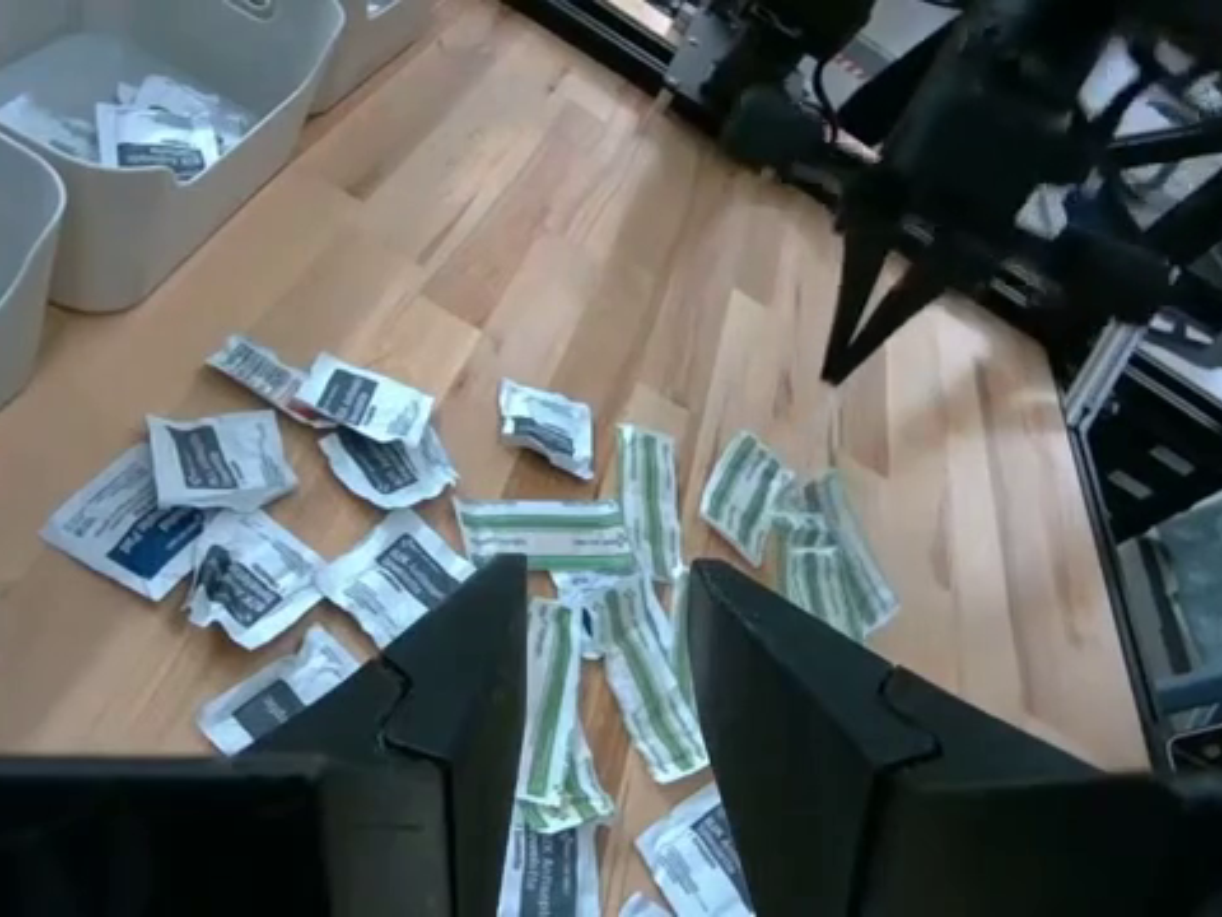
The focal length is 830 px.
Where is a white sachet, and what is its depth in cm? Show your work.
Position in the image: (222, 469)
Edge pixels: (153, 465), (285, 459)
Size in the image = sqrt((285 - 153)^2 + (465 - 459)^2) = 132 px
Physical size: about 5.0 cm
Distance = focal length * physical size / size in the image = 830 * 5.0 / 132 = 31.4 cm
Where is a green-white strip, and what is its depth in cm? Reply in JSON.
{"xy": [647, 475], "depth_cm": 42.4}
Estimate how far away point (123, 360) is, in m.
0.331
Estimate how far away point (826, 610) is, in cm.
42.1
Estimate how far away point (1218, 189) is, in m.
0.629
